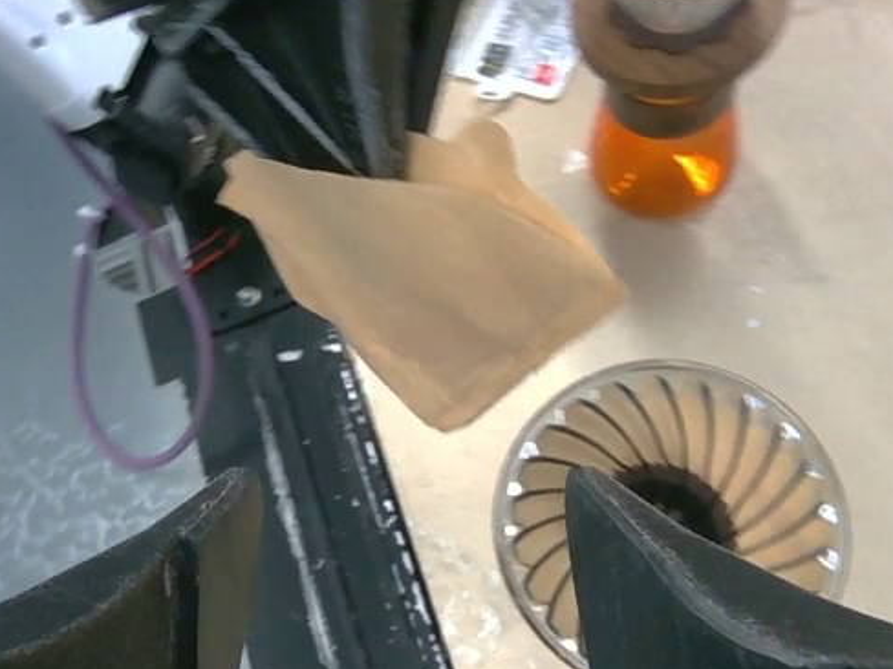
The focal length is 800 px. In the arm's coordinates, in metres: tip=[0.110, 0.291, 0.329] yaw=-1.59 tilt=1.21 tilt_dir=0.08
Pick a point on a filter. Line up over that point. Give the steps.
Filter: pixel (676, 426)
Going straight down, the gripper lands at: (503, 551)
Gap right in the picture ≈ 0.060 m
Gap up in the picture ≈ 0.045 m
Picture right, in the arm's axes = (cos(yaw), sin(yaw)) = (cos(-1.59), sin(-1.59)) = (-0.019, -1.000)
Picture up, in the arm's axes = (-sin(yaw), cos(yaw)) = (1.000, -0.019)
Move = gap right × picture right + gap up × picture up = 0.060 × (-0.019, -1.000) + 0.045 × (1.000, -0.019) = (0.044, -0.061) m
Target = tip + move = (0.110, 0.291) + (0.044, -0.061) = (0.154, 0.230) m
Distance to move = √(0.044² + (-0.061)²) = 0.075 m
Lined up before the move (within 0.02 m)? 0.075 ≥ 0.02, so no
